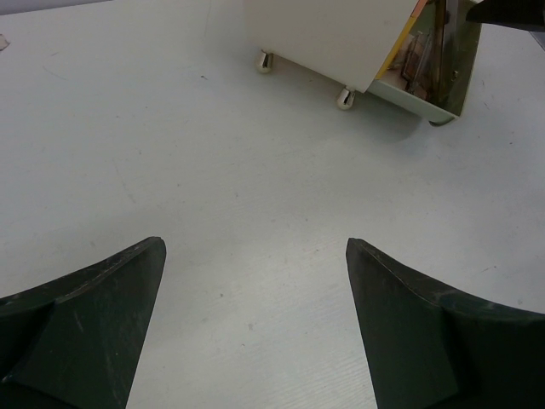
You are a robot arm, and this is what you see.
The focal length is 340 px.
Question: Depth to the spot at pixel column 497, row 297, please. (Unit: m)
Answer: ~0.403 m.

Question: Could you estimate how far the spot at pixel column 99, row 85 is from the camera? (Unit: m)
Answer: ~0.431 m.

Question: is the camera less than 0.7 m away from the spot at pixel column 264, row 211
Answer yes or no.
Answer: Yes.

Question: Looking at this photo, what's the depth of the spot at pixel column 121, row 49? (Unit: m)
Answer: ~0.455 m.

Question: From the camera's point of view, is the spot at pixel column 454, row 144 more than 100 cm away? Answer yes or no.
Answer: No.

